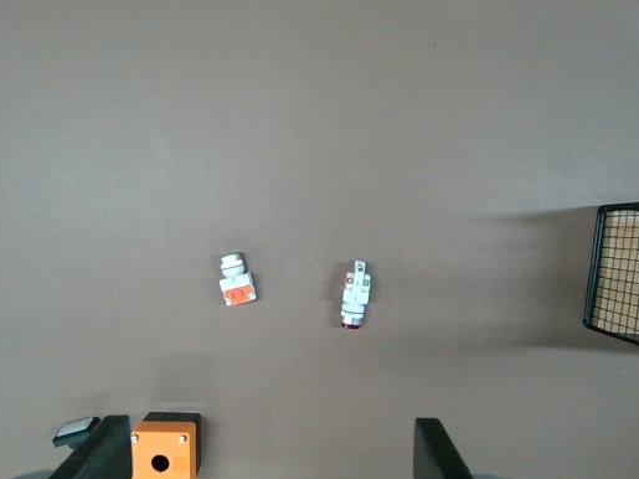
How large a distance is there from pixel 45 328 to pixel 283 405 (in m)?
0.327

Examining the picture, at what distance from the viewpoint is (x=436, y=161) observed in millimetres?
615

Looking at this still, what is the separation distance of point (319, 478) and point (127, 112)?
0.536 metres

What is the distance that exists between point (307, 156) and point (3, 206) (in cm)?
39.4

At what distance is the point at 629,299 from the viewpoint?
561 mm

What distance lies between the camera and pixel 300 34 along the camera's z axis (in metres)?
0.605

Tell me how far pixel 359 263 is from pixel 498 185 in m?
0.203

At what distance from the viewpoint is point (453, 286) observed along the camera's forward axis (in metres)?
0.621

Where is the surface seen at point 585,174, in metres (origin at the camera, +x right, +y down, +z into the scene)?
(0.335, -0.082, 0.620)

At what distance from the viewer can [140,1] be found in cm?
59.8

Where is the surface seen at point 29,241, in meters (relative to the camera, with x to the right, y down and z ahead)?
(-0.373, 0.002, 0.602)

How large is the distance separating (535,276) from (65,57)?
0.655 metres

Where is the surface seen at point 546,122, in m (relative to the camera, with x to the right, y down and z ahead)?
(0.284, -0.146, 0.617)

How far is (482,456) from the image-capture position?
2.060 feet

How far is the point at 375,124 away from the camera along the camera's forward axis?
2.005ft

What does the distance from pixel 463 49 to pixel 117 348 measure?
1.906 ft

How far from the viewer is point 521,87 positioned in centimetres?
61.5

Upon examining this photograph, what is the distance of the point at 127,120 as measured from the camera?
1.973ft
